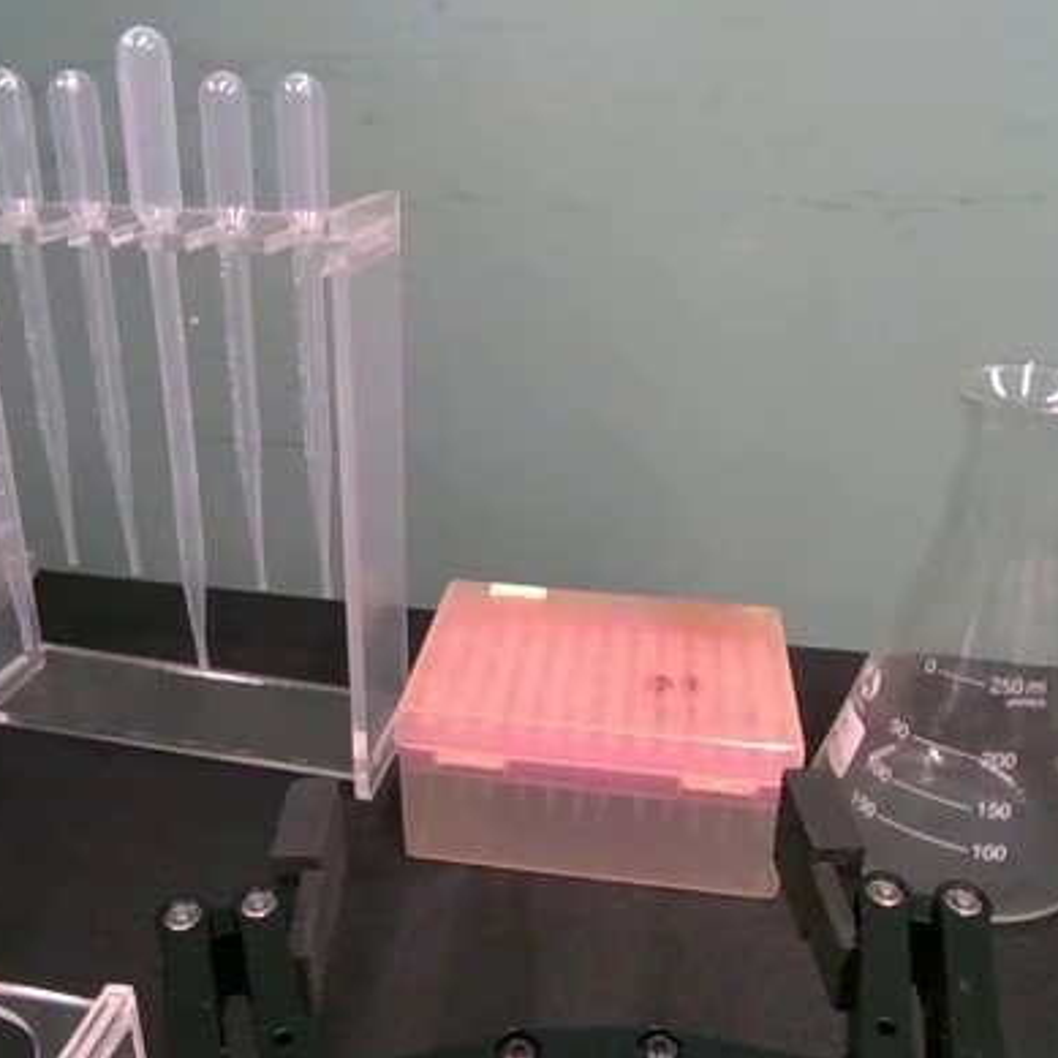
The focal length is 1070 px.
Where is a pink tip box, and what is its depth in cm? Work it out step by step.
Pixel: (610, 738)
Edges: (402, 712), (805, 757)
Span in pixels = √((805 − 402)² + (757 − 712)²) = 406 px
Real span ≈ 11.2 cm
Distance = focal length × real span / span in pixels = 1070 × 11.2 / 406 = 29.5 cm
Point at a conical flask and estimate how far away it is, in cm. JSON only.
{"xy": [961, 746], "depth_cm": 29.0}
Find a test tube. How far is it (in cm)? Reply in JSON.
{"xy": [74, 104], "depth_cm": 30.1}
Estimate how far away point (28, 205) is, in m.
0.32
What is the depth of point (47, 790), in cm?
35.6
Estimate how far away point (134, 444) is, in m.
0.80
